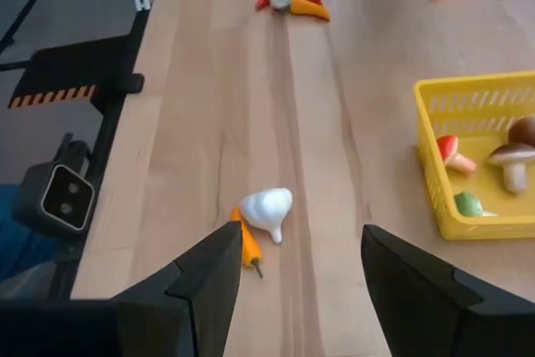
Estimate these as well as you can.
The forward offset of the brown-capped mushroom at 514,154 from the gripper's fingertips along the gripper's axis is 0.128 m.
To line the gripper up with the red-capped mushroom at 455,162, it needs to move 0.123 m right.
Taken left-right from the claw, the brown-capped mushroom at 514,154 is located 0.162 m right.
Ignoring sideways offset, the red-capped mushroom at 455,162 is ahead of the fingertips along the gripper's pointing direction by 0.132 m.
